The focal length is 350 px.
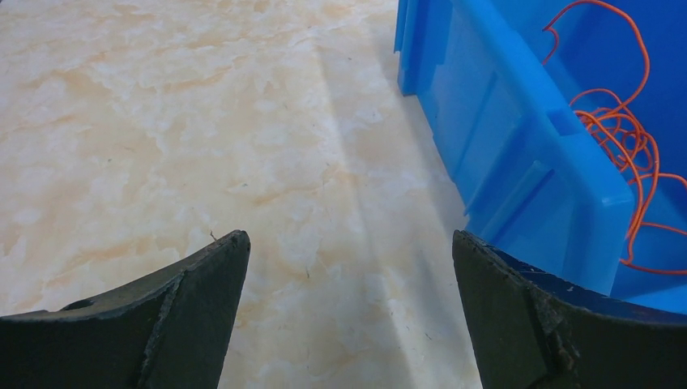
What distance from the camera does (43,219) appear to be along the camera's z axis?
0.23 metres

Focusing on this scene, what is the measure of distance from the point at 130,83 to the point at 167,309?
0.905ft

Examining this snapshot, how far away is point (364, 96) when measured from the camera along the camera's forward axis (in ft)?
0.90

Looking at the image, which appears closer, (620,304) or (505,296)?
(620,304)

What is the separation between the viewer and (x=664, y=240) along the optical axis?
0.20 m

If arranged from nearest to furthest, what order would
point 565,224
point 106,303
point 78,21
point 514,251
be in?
point 106,303
point 565,224
point 514,251
point 78,21

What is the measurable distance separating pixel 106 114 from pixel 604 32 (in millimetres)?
373

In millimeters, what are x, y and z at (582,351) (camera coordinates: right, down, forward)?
(44, 29, 65)

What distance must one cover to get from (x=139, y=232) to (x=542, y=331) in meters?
0.23

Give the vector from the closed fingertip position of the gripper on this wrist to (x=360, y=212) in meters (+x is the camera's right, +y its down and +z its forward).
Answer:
(0.007, -0.008, 0.074)

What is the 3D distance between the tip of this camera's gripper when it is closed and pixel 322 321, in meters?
0.07

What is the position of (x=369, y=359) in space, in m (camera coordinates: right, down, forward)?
(0.011, 0.085, 0.180)

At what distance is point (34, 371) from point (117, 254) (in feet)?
0.61

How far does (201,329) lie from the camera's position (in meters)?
0.10

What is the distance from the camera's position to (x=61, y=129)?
0.870 feet

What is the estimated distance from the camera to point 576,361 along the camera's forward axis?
2.61 inches

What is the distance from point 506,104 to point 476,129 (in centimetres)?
3.5

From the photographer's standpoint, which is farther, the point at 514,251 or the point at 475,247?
the point at 514,251

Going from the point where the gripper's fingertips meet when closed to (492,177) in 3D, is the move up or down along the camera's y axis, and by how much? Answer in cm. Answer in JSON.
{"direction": "up", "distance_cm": 2.7}

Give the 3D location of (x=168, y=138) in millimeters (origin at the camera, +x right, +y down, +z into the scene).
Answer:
(-134, -41, 258)

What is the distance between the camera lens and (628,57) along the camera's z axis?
22.7cm

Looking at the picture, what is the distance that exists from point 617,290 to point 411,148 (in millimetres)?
145

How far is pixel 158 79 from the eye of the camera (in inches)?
11.46

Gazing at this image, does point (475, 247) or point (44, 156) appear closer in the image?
point (475, 247)

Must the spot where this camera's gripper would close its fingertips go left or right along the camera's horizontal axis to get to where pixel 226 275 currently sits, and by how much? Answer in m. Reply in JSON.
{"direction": "left", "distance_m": 0.043}

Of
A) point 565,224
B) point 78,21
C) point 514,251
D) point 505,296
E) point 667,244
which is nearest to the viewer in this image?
point 505,296

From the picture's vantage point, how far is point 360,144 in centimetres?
25.1
